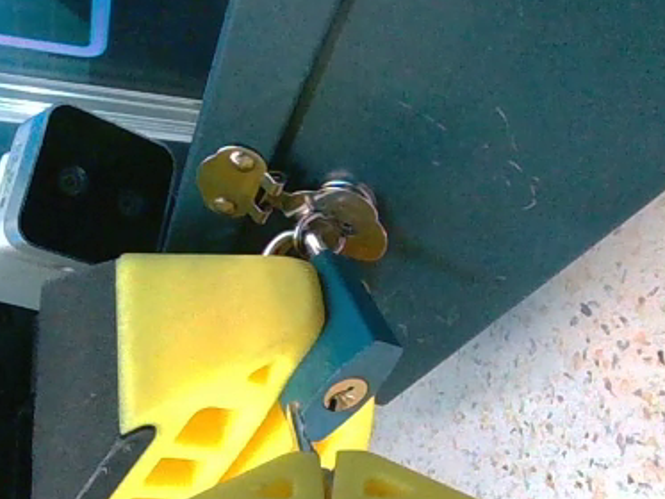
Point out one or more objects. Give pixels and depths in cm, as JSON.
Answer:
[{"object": "thin metal key", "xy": [296, 423], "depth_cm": 12.5}, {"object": "brass hasp", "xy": [353, 225], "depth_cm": 12.7}, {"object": "small teal padlock", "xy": [350, 323], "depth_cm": 11.7}]

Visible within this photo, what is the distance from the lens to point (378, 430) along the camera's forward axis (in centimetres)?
32.4

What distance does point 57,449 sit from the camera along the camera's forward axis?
12.6 cm

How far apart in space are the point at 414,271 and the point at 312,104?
42mm

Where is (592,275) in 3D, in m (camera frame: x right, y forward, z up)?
(0.072, 0.195, -0.007)

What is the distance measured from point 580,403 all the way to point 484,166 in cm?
11.3

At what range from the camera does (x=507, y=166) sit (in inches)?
4.23

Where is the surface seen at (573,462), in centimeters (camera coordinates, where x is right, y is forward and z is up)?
(6.7, 19.7, -5.9)

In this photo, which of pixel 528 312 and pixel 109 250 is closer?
pixel 109 250

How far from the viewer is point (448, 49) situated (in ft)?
0.31

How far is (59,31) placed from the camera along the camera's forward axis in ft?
2.40

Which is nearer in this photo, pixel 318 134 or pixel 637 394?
pixel 318 134

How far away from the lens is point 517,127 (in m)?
0.10

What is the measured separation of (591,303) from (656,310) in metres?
0.02

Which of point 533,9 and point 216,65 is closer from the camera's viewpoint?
point 533,9

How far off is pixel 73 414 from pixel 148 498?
0.066 ft

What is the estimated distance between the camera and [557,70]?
0.09 meters

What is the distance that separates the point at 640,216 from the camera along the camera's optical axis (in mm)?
180
